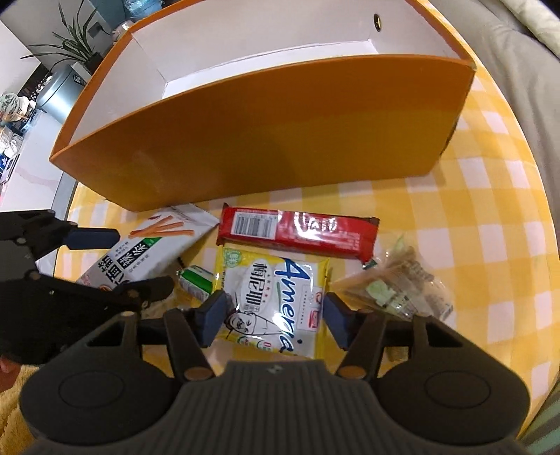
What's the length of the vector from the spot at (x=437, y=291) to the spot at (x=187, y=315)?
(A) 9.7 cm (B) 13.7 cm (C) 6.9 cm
B
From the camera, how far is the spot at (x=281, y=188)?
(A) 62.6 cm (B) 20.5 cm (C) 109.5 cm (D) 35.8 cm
B
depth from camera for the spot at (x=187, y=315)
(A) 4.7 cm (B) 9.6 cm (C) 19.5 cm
B
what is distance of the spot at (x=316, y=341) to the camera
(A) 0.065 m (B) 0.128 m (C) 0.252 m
B
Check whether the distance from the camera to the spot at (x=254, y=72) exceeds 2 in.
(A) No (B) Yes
B
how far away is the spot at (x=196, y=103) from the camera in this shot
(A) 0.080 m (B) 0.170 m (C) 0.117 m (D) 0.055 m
C
